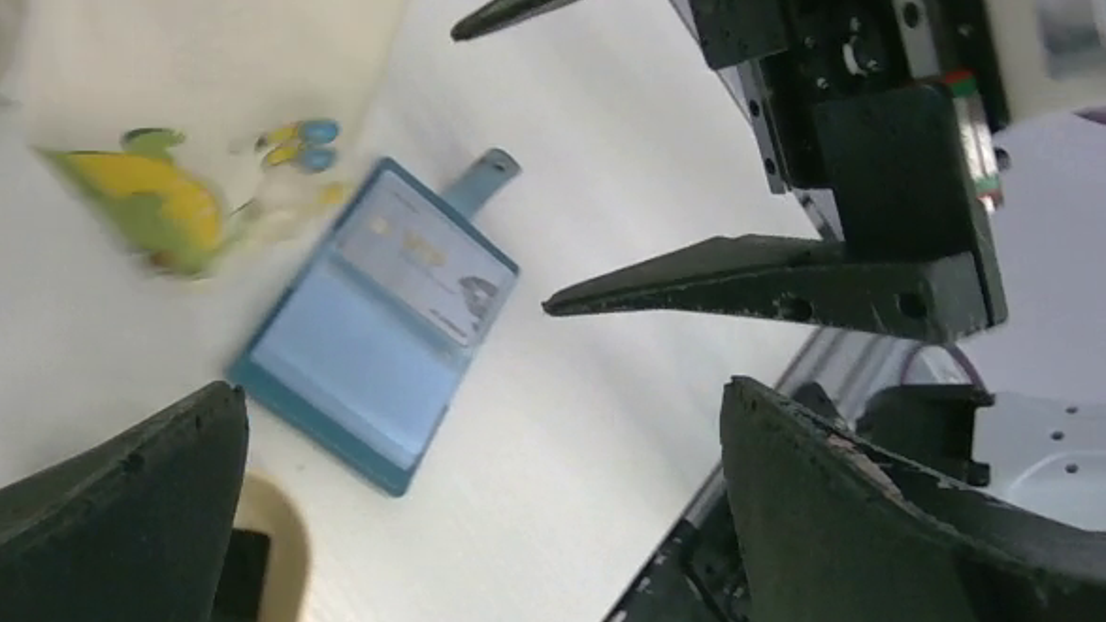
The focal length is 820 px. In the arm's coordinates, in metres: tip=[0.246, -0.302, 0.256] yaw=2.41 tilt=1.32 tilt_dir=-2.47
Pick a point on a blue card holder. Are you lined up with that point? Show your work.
Blue card holder: pixel (353, 360)
Where the gripper would land, going straight down: (176, 529)
Gap right in the image ≈ 0.071 m
Gap up in the image ≈ 0.083 m
Image right, in the arm's axes = (cos(yaw), sin(yaw)) = (cos(2.41), sin(2.41)) = (-0.744, 0.668)
Image up, in the arm's axes = (-sin(yaw), cos(yaw)) = (-0.668, -0.744)
Move = gap right × image right + gap up × image up = 0.071 × (-0.744, 0.668) + 0.083 × (-0.668, -0.744) = (-0.108, -0.014) m
Target = tip + move = (0.246, -0.302) + (-0.108, -0.014) = (0.138, -0.316) m
Distance to move = √((-0.108)² + (-0.014)²) = 0.109 m
Lined up (within 0.02 m)? 0.109 ≥ 0.02, so no
